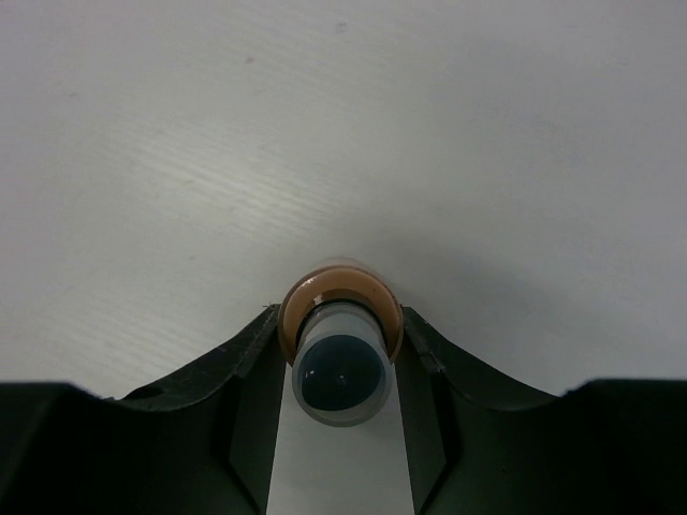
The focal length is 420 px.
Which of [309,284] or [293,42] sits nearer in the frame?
[309,284]

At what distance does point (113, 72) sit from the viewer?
0.545 feet

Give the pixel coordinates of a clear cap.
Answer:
(339,376)

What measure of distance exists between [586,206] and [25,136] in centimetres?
23.0

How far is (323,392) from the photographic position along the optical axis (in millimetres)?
90

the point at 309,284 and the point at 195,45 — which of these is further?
the point at 195,45

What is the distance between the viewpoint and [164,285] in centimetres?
16.9

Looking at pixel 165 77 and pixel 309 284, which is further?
pixel 165 77

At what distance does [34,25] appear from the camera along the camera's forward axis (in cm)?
16.4

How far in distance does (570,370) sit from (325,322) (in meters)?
0.131

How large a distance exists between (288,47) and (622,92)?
140 mm

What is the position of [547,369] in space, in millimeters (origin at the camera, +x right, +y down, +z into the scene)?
(88, 48, 178)

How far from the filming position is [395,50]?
17.1 centimetres

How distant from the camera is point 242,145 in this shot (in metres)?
0.169

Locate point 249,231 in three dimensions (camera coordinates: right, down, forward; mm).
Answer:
(-36, -10, 170)

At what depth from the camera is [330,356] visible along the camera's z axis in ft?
0.294

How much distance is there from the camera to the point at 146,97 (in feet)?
0.547

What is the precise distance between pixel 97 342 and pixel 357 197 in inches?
4.73

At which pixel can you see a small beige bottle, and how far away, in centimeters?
(365, 295), 11.8 centimeters
